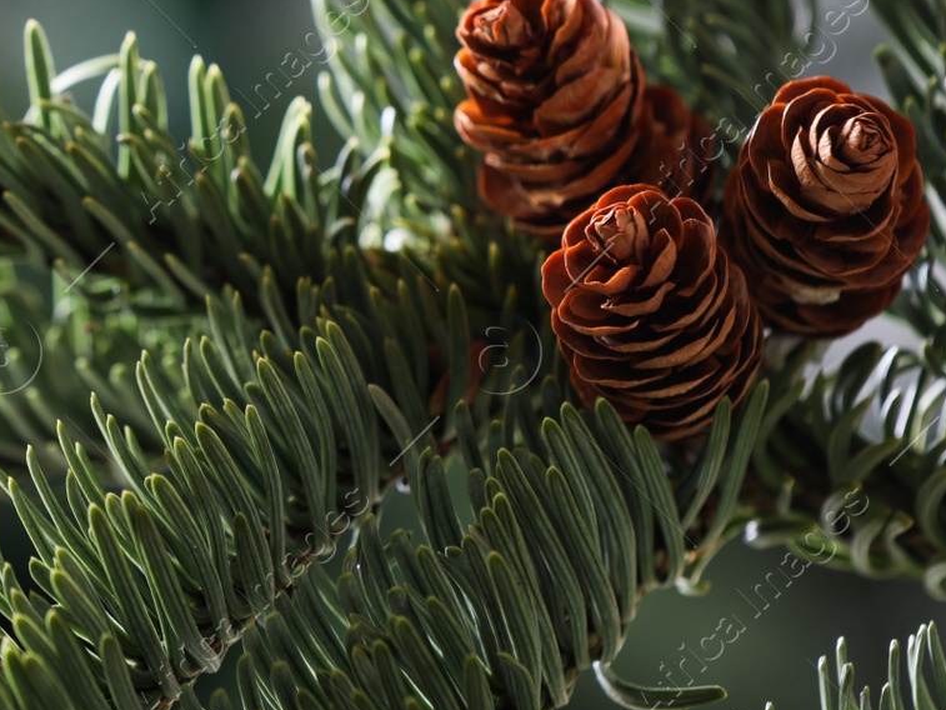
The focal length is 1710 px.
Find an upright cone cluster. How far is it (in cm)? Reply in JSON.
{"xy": [652, 216], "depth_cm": 12.3}
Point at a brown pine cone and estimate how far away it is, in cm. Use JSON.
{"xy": [826, 206], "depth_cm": 12.4}
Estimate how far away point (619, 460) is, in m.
0.122
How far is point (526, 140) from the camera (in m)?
0.133
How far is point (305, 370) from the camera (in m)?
0.121
